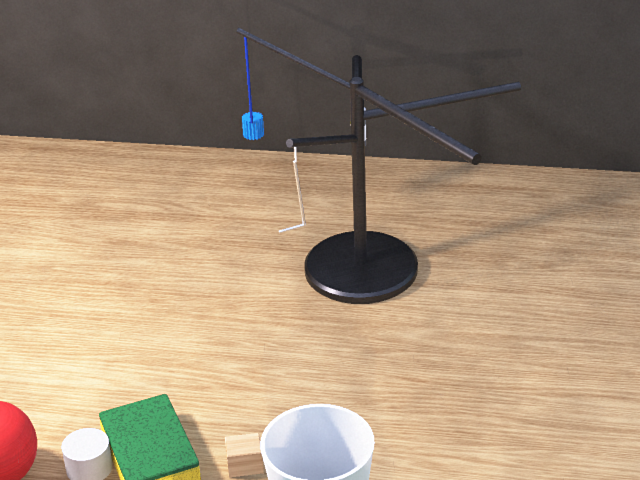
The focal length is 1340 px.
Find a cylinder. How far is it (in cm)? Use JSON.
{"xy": [87, 455], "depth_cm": 118.1}
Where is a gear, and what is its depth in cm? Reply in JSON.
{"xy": [254, 127], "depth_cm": 138.7}
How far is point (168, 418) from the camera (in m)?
1.219
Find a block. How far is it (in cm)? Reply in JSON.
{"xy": [244, 455], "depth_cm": 117.9}
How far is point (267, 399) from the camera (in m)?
1.277
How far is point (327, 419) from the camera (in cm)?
110.2
